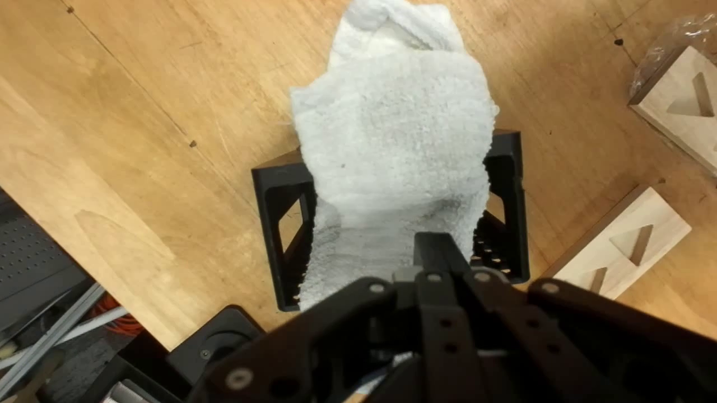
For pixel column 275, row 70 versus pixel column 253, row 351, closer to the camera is pixel column 253, row 351.
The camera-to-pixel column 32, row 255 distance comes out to 1001mm.
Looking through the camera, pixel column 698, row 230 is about 342mm away.
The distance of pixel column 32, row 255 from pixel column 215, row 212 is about 948mm.
